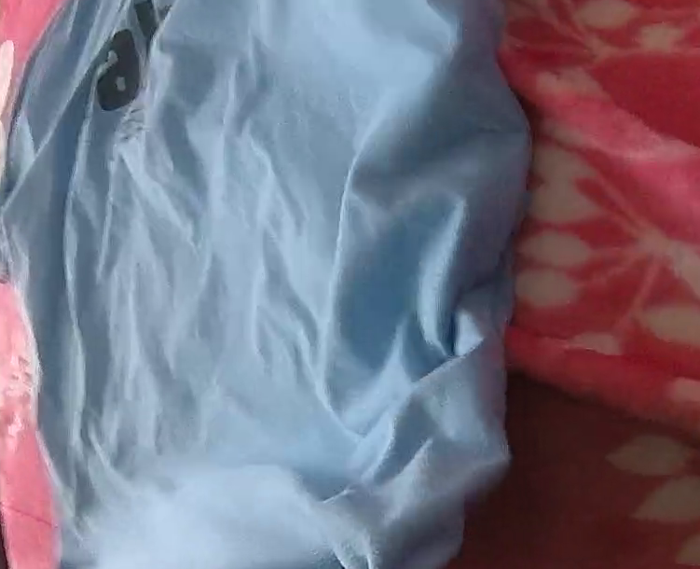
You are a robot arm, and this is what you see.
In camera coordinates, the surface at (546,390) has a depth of 0.188 meters.
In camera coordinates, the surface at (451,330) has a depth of 0.182 meters.
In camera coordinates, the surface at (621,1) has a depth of 0.170 meters.
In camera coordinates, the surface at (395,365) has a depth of 0.185 meters.
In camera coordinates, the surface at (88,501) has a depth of 0.426 meters.
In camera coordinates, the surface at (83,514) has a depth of 0.429 meters.
